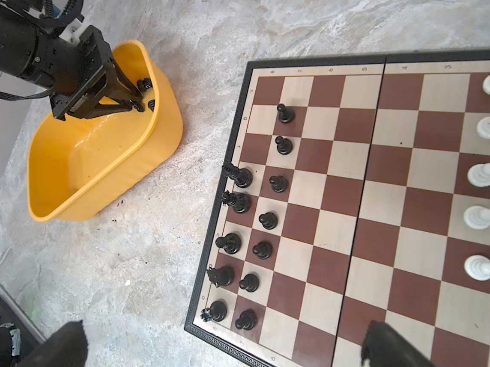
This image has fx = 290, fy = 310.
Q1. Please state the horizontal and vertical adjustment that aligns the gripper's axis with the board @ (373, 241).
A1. Right by 12.8 cm, down by 6.7 cm.

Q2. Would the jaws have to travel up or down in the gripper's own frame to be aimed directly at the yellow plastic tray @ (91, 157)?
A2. Down.

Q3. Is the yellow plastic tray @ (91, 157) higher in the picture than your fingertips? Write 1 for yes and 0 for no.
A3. 1.

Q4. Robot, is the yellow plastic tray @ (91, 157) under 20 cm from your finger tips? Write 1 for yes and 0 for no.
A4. 0

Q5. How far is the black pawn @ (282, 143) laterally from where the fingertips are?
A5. Right by 6.3 cm.

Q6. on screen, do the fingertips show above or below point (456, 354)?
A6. Above.

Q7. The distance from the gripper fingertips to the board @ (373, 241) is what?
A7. 19.3 cm.

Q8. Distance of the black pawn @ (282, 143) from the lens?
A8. 28.9 cm.

